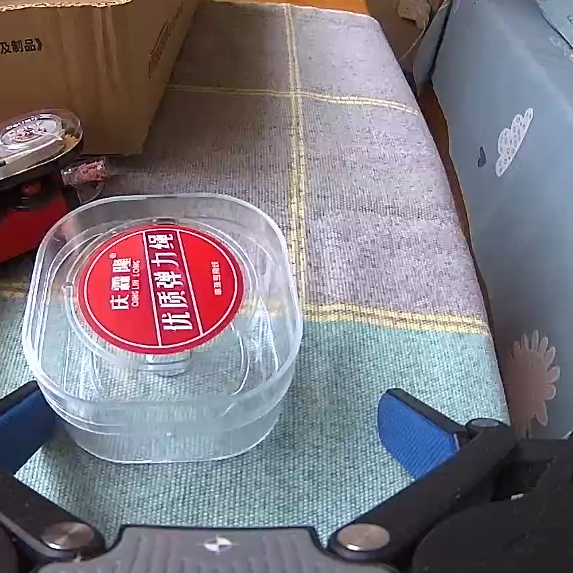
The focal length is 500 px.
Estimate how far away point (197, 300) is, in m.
0.121
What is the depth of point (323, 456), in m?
0.143
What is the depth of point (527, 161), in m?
0.637
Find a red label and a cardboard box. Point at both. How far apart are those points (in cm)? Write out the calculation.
Red label: at (164, 315), depth ≈ 11.7 cm
Cardboard box: at (19, 36), depth ≈ 17.4 cm
Offset in the image plane ≈ 12.5 cm
Depth offset = 17.4 - 11.7 = 5.7 cm
Distance = √(offset in the image plane² + depth offset²) = √(12.5² + 5.7²) = 13.7 cm
